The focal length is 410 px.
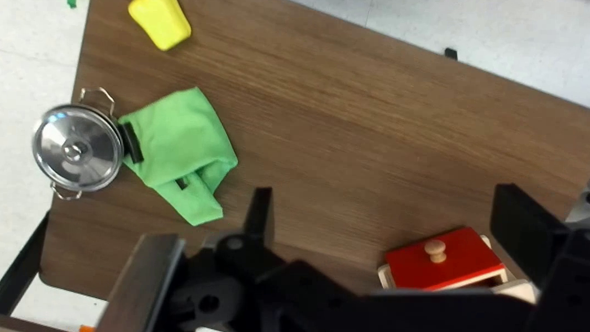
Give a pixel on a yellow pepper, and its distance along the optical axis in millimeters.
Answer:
(161, 17), 438 millimeters

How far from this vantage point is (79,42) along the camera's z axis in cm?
118.6

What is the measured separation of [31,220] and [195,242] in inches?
44.42

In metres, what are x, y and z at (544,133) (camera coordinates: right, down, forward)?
(0.300, -0.039, 0.472)

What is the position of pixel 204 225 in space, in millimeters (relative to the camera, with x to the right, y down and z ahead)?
(-116, 76, 532)

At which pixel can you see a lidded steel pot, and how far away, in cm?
(77, 149), 48.2 cm

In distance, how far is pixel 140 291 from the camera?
0.322ft

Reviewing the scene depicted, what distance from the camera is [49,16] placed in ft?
3.860

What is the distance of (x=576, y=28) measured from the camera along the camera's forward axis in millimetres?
1081

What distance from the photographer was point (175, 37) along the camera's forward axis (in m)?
0.449

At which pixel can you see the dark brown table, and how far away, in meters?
(360, 123), 0.480 meters

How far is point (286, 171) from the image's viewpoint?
50.1 centimetres

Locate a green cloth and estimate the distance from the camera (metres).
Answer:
[184,140], 0.484 metres

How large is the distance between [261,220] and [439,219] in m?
0.431

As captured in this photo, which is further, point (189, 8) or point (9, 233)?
point (9, 233)

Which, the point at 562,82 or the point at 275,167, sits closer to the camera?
the point at 275,167

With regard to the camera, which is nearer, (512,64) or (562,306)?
(562,306)

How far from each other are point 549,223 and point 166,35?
42.3 centimetres

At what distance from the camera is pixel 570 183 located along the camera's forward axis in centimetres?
48.8

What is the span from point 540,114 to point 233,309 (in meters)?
0.481

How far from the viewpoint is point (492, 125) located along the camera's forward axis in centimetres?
47.2
